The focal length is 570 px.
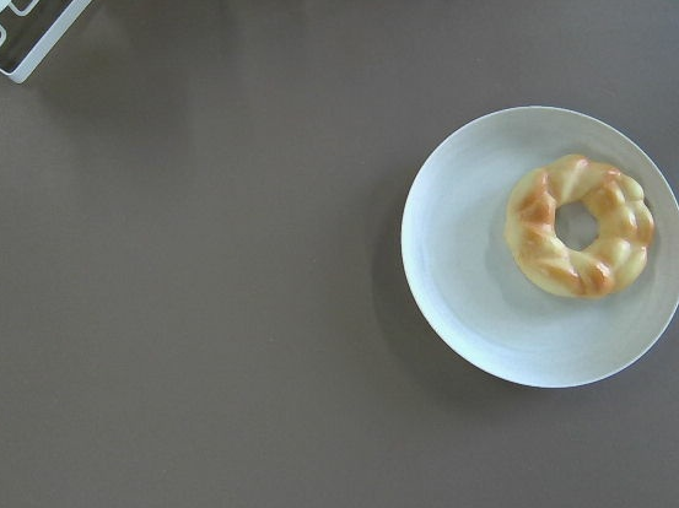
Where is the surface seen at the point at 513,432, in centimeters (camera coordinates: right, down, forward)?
(12.3, 12.6, 40.0)

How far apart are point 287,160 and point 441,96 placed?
129 millimetres

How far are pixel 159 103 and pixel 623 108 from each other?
1.174 ft

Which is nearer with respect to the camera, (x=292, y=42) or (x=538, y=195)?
(x=538, y=195)

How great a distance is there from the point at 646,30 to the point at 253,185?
13.22 inches

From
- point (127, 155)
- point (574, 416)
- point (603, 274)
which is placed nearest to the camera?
point (603, 274)

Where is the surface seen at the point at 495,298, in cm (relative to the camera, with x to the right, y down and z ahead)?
(11.1, 3.2, 40.6)

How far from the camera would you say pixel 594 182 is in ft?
1.271

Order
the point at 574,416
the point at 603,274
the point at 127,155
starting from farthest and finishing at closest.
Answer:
the point at 127,155 > the point at 574,416 > the point at 603,274

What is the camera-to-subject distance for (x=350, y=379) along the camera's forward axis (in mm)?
403

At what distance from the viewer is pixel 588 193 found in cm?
39.2

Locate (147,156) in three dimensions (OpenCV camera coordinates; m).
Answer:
(-0.143, -0.073, 0.429)

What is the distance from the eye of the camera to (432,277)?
0.403 m

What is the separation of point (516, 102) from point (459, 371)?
0.691ft

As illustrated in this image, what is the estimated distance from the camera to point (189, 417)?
397mm

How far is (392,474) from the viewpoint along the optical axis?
1.288 ft

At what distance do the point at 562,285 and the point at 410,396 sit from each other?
129mm

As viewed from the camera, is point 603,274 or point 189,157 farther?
point 189,157

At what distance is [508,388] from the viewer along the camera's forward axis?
40.5 centimetres

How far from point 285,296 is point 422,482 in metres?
0.161

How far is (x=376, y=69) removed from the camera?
1.456 feet

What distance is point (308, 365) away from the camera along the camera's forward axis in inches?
15.93

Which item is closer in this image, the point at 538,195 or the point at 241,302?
the point at 538,195
